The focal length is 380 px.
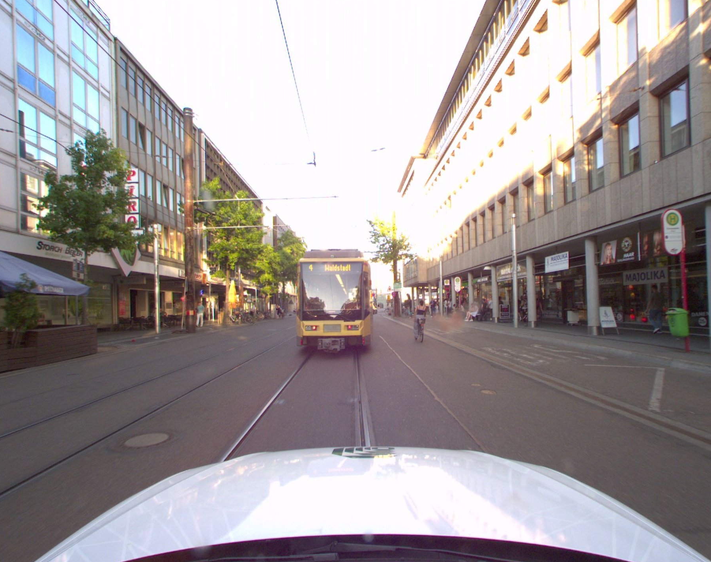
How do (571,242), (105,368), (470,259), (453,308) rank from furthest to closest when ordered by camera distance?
1. (453,308)
2. (470,259)
3. (571,242)
4. (105,368)

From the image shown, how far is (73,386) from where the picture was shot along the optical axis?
7779 mm

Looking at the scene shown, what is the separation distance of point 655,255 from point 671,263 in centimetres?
433

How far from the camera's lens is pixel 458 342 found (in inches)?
601

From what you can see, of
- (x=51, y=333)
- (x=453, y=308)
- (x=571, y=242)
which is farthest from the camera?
(x=453, y=308)

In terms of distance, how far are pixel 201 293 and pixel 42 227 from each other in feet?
67.8

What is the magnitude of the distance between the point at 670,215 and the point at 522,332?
24.3 feet

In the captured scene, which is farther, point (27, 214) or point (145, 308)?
point (145, 308)

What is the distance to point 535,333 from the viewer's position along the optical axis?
604 inches

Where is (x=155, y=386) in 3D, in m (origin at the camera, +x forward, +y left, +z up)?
(7.68, 4.05, -2.12)

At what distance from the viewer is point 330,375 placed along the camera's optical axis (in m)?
8.23

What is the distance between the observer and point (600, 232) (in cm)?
1417

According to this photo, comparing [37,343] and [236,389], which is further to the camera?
[37,343]

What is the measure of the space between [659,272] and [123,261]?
938 inches

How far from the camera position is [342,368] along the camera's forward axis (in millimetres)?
9139

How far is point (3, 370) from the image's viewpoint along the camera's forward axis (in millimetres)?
9413

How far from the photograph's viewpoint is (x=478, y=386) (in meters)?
7.07

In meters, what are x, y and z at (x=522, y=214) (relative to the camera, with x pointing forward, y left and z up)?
(20.14, -8.73, 3.36)

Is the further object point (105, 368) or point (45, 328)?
point (45, 328)

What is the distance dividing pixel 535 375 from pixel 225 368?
7.47m

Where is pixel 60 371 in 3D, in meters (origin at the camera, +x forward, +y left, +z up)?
(9.51, 7.37, -2.26)

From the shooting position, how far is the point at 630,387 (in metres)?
6.72

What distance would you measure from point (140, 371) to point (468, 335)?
13612mm
